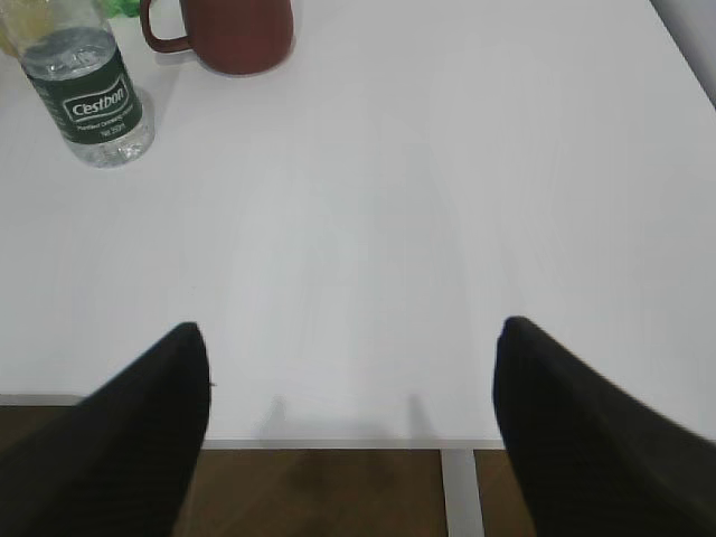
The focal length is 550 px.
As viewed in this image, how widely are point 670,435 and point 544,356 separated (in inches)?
1.00

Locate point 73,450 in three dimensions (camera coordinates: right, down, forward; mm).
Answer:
(-38, 26, 73)

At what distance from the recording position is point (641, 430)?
0.254 ft

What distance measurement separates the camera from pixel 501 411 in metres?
0.117

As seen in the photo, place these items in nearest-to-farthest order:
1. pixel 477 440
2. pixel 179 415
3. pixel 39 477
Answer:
pixel 39 477 → pixel 179 415 → pixel 477 440

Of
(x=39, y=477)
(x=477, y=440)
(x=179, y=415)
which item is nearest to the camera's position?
(x=39, y=477)

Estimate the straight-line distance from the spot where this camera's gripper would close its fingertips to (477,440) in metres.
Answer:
0.189

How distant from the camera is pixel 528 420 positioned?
0.103 metres

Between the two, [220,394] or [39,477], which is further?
[220,394]

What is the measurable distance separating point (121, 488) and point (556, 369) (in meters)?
0.070

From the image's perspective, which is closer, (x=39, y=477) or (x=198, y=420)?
(x=39, y=477)

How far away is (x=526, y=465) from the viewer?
0.105 m

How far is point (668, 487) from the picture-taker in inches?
2.48

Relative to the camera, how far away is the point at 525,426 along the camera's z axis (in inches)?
4.12

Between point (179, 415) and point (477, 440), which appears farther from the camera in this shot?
point (477, 440)

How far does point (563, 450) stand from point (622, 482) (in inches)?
0.75

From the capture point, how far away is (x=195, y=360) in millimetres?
109

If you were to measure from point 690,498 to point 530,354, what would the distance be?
0.042 meters

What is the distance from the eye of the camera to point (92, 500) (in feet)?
0.227

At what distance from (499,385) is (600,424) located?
0.041 m

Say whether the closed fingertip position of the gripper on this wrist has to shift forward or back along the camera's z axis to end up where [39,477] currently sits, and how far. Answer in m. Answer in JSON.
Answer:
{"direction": "back", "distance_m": 0.055}

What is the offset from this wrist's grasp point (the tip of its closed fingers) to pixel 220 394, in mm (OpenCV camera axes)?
(-76, 56, 185)

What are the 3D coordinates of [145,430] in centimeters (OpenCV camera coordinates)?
(-3.4, 2.9, 8.7)

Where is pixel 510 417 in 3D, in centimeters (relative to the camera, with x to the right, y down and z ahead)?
(3.0, 3.4, 11.2)

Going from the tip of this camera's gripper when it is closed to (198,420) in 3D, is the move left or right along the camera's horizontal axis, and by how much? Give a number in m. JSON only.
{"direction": "left", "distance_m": 0.032}

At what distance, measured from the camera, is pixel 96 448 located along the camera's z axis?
0.073 meters
